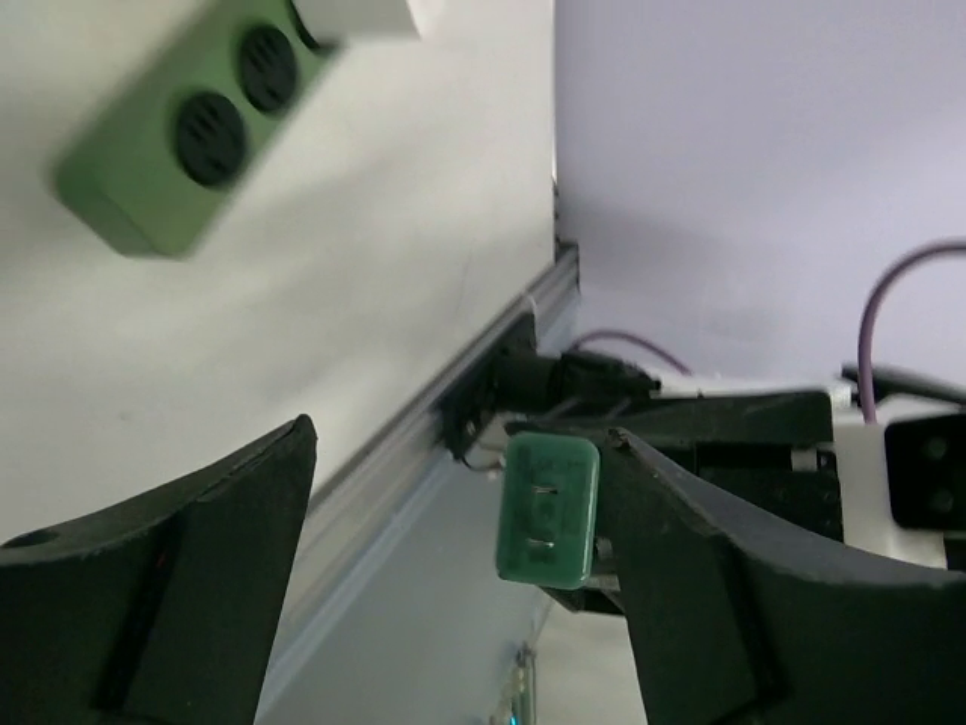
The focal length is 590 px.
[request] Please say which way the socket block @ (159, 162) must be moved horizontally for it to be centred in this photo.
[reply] right
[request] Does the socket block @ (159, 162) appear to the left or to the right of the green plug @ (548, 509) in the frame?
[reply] left
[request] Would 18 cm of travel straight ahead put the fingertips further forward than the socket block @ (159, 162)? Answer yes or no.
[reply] yes
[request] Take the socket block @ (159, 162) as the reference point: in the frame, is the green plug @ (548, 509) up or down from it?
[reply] down
